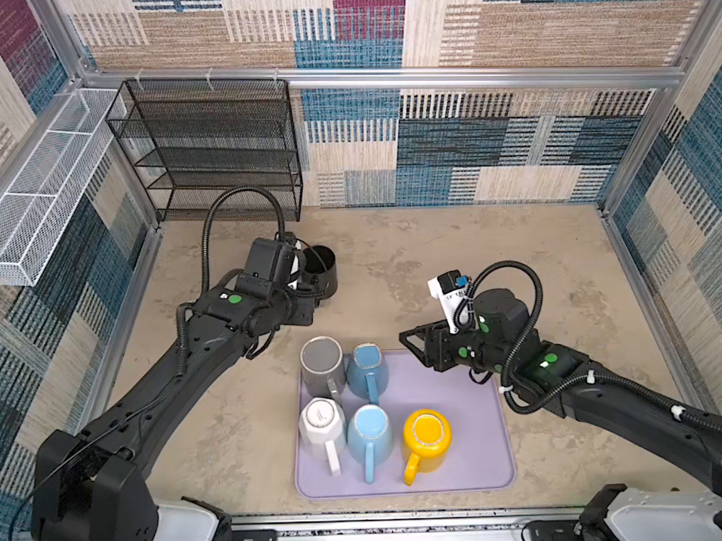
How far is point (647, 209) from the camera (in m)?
1.116
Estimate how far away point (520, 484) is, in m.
0.818
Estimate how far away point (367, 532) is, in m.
0.782
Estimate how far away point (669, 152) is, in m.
1.027
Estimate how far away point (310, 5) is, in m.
0.870
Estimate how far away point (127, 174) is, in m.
1.129
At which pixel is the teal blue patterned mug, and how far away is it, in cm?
(367, 374), 84.8 cm
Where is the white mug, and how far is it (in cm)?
(322, 427), 76.9 cm
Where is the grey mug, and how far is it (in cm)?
(321, 359), 84.6 cm
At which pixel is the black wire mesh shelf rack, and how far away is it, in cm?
(203, 149), 112.2 cm
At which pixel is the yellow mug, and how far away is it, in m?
(428, 434), 0.771 m
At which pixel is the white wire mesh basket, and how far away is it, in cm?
(30, 215), 95.8 cm
